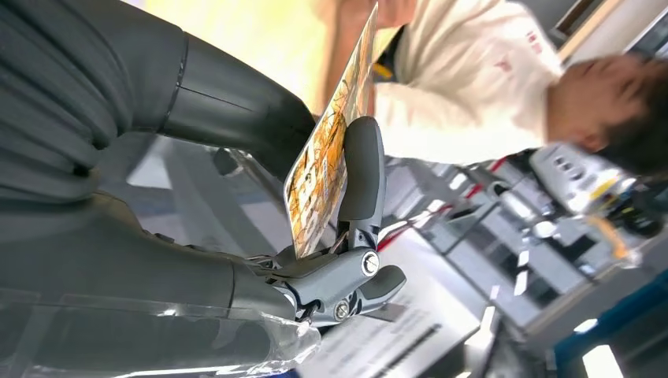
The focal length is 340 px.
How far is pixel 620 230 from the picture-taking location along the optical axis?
1576 mm

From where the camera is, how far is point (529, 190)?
1.79 meters

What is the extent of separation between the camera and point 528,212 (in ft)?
5.79

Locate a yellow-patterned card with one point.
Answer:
(329, 153)
